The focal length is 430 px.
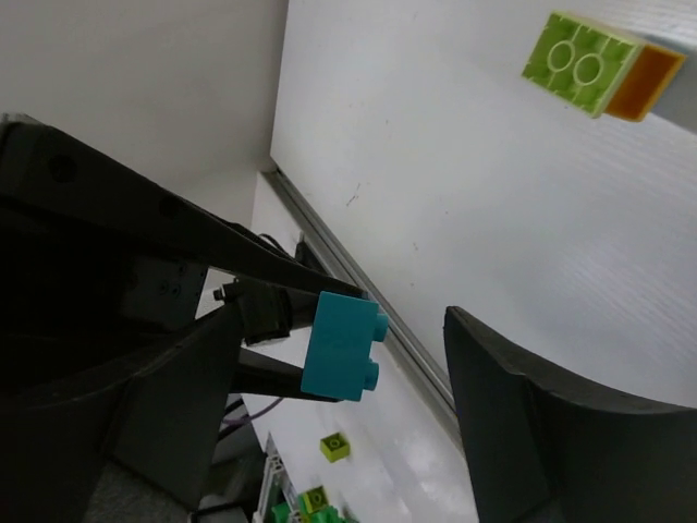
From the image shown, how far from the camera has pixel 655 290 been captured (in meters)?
0.24

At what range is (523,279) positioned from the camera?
1.049 feet

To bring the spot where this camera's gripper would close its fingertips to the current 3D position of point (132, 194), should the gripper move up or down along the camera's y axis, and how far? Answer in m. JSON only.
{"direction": "up", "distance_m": 0.039}

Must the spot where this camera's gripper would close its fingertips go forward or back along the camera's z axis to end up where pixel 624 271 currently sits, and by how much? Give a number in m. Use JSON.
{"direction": "forward", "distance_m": 0.108}

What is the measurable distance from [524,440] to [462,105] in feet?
1.05

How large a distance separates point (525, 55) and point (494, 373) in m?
0.28

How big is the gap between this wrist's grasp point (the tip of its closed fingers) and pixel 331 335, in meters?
0.02

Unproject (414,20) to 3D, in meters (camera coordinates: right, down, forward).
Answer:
(0.051, -0.216, 0.385)

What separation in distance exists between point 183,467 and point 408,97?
0.38 metres

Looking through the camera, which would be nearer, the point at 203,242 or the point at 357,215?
the point at 203,242

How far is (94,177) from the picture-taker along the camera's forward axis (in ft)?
0.40

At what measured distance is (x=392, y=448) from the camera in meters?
0.50

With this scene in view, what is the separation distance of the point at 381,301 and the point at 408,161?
0.532 feet

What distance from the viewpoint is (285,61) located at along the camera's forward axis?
0.63 meters

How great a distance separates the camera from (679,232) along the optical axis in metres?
0.23

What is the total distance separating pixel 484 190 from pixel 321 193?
0.29m

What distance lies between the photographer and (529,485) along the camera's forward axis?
0.07 m

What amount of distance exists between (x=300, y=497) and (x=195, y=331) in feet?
2.35

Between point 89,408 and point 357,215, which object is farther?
point 357,215

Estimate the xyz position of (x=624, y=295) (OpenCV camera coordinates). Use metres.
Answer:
(0.162, 0.023, 0.258)

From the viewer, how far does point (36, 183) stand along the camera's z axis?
11.1cm

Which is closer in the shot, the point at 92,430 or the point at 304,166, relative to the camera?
the point at 92,430

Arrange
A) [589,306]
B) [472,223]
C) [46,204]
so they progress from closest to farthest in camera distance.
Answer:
[46,204], [589,306], [472,223]

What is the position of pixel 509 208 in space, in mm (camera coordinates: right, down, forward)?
(115, -38, 324)

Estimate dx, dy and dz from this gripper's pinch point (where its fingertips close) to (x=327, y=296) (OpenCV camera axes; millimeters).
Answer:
(-4, -7, -15)

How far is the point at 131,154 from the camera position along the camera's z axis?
638 mm

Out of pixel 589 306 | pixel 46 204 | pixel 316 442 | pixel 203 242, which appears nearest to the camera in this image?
pixel 46 204
